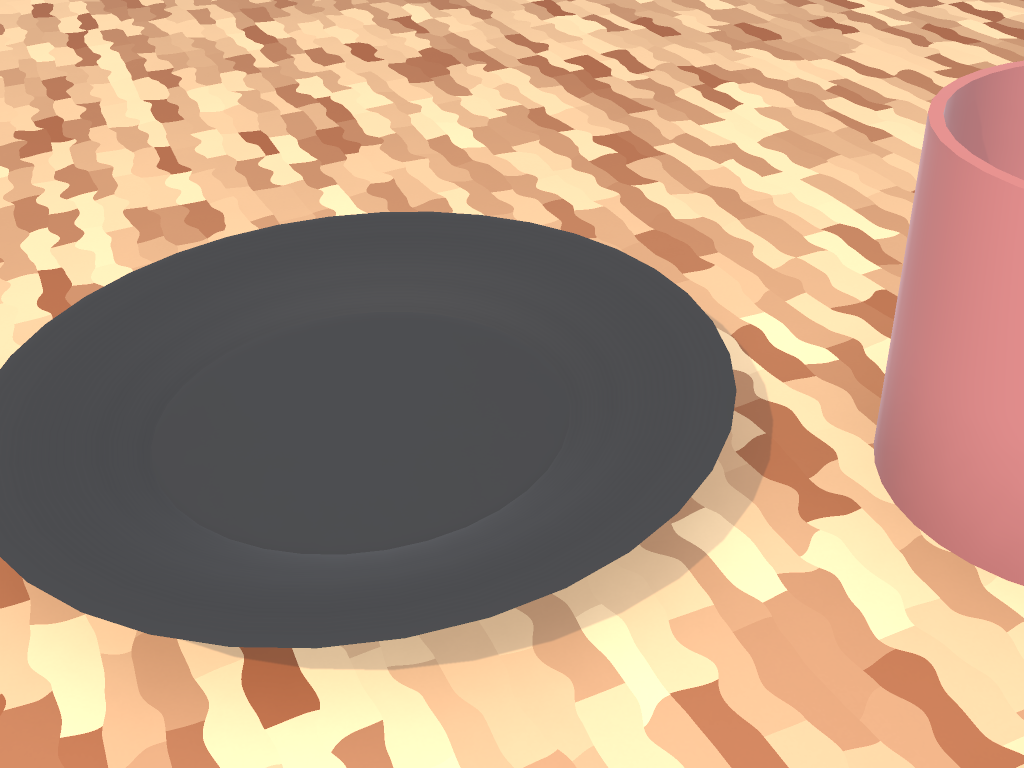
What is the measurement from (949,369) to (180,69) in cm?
42.1

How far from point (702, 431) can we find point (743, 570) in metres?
0.034

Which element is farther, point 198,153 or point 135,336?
point 198,153

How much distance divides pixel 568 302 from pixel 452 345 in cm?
3.5

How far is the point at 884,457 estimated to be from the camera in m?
0.272

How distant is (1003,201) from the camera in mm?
213

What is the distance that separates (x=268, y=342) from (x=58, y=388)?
0.192ft

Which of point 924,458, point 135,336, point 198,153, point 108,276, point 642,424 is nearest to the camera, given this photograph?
point 924,458

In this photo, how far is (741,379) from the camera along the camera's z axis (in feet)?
1.028

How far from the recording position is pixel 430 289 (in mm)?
346

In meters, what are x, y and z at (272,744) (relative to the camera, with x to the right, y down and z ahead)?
(-0.045, 0.067, 0.218)

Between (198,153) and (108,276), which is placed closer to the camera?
(108,276)

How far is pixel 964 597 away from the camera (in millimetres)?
243

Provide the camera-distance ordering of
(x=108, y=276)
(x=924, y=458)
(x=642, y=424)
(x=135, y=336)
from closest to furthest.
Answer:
1. (x=924, y=458)
2. (x=642, y=424)
3. (x=135, y=336)
4. (x=108, y=276)

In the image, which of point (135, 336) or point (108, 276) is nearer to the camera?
point (135, 336)

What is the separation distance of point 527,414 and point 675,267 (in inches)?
3.78

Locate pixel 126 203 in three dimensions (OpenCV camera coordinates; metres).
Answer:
(-0.140, -0.065, 0.424)

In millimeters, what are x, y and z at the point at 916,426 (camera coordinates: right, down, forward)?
(87, 9, 253)

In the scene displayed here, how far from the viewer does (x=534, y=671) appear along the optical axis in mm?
230

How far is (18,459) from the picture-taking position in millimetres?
271

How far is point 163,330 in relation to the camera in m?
0.326

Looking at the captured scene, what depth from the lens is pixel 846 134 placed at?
45.2 centimetres

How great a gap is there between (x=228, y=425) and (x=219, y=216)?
137 millimetres
